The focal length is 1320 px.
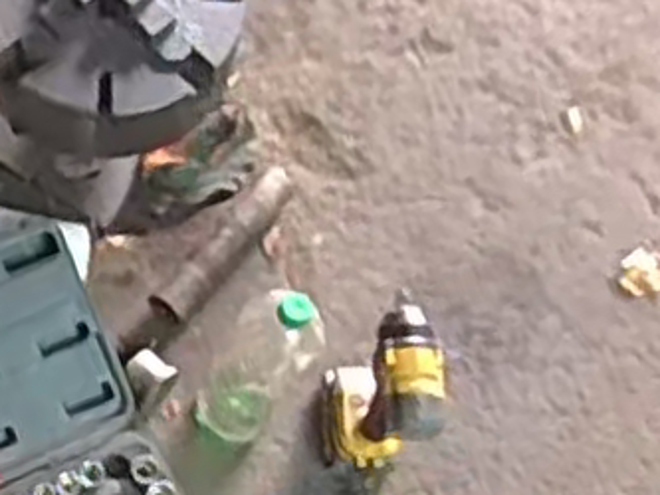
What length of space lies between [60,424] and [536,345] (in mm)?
612

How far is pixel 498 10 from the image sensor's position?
76.13 inches

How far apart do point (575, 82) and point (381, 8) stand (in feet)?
0.92

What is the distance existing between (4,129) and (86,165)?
112 millimetres

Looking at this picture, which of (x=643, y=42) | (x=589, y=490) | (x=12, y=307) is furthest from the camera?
(x=643, y=42)

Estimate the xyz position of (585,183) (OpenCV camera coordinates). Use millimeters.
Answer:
(324, -79, 1831)

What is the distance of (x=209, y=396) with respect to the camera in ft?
4.92

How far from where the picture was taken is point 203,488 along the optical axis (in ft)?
4.92

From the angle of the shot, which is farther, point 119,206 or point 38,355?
point 119,206

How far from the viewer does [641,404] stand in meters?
1.66

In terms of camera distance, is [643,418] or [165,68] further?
[643,418]

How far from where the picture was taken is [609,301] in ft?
5.78

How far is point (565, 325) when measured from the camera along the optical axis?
1.74 m

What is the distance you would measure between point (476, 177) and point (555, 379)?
0.945 feet

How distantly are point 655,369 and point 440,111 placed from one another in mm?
430

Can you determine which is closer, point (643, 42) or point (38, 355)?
point (38, 355)

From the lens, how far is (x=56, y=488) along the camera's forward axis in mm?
1418

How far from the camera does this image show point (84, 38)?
1433 mm

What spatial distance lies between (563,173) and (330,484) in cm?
54.7

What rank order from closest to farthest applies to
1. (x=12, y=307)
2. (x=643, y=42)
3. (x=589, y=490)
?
(x=12, y=307), (x=589, y=490), (x=643, y=42)

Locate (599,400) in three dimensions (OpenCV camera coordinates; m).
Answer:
(0.317, 0.187, 1.662)

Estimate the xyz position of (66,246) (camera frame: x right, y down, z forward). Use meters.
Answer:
(-0.293, -0.003, 1.461)

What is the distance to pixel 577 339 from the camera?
172.9 centimetres
